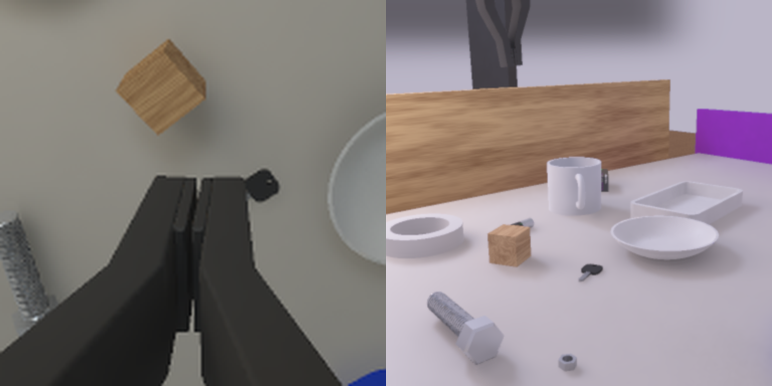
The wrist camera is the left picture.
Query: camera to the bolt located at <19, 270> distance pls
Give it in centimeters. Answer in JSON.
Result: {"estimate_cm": 38}
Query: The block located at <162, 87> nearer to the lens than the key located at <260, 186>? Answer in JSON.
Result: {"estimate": true}
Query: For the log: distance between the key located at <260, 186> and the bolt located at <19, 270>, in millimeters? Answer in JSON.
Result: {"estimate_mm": 177}
